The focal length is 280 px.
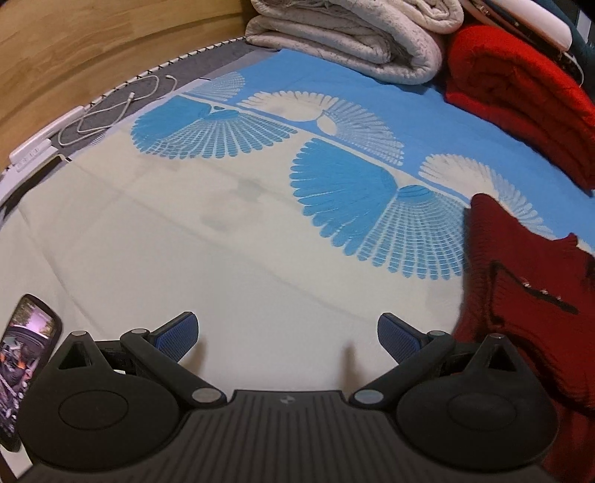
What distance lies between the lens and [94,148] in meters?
0.33

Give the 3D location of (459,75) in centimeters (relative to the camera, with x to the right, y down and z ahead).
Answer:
(39.7, -40.6, 46.1)

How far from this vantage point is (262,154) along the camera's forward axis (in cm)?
32.6

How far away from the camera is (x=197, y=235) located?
0.821 ft

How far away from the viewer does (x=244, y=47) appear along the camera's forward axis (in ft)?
2.03

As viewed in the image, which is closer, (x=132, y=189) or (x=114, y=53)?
(x=132, y=189)

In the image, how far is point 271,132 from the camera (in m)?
0.36

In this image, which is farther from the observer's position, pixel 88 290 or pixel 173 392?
pixel 88 290

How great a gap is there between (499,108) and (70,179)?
2.849 feet

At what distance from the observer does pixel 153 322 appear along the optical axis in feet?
0.65

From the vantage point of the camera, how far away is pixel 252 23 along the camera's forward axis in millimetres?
597

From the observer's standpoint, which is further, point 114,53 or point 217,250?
point 114,53

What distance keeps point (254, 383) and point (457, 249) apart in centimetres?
24.2

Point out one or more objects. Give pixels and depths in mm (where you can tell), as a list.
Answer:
- folded bright red blanket (521,97)
- wooden headboard (93,45)
- sweater (521,282): 194 mm
- phone (26,368)
- folded grey-white blanket (353,41): 513 mm

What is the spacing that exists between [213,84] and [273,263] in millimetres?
422

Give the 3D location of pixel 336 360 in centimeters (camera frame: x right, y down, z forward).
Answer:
(3.5, 8.3, 19.2)

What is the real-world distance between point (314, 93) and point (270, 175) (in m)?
0.25

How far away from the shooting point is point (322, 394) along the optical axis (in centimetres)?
6.1
